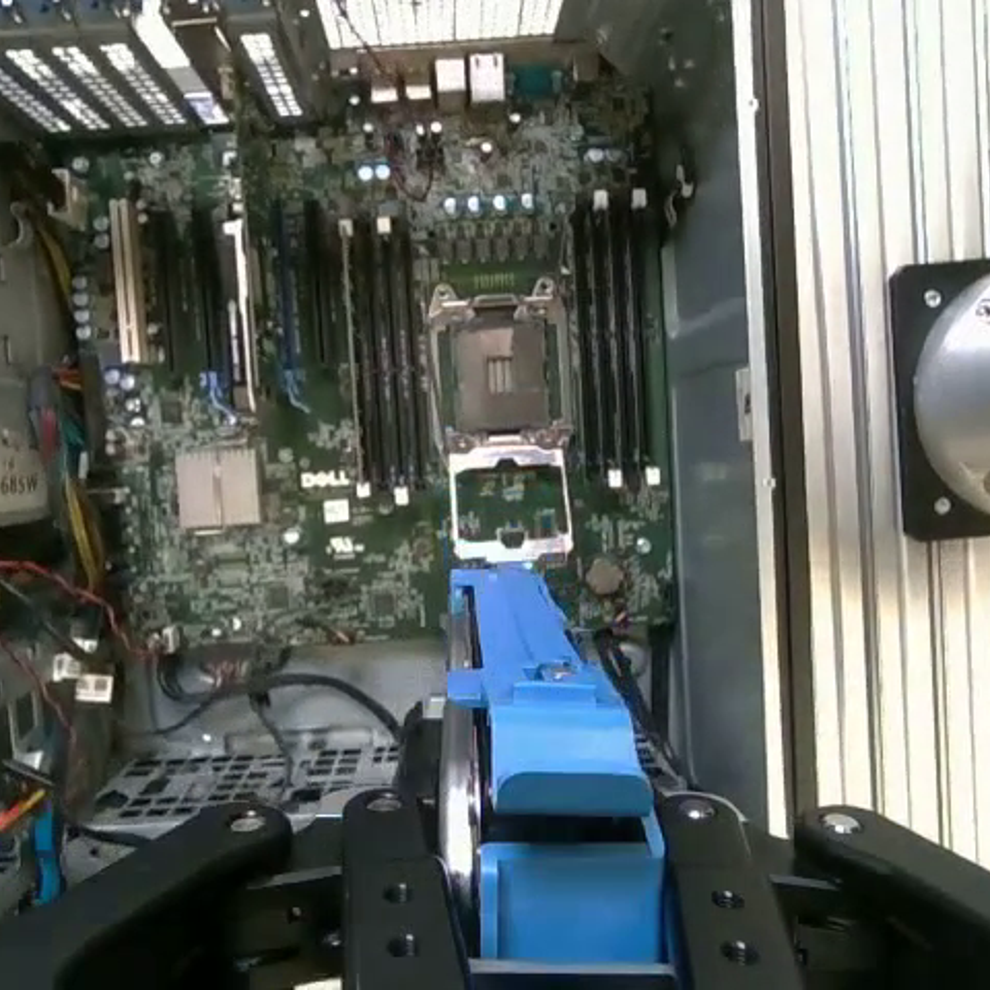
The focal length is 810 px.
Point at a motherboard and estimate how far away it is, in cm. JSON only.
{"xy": [320, 308], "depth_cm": 43.9}
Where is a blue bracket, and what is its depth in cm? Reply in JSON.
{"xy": [564, 757], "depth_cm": 9.3}
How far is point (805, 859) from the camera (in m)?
0.101
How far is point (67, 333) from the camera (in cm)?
44.7
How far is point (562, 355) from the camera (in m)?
0.446
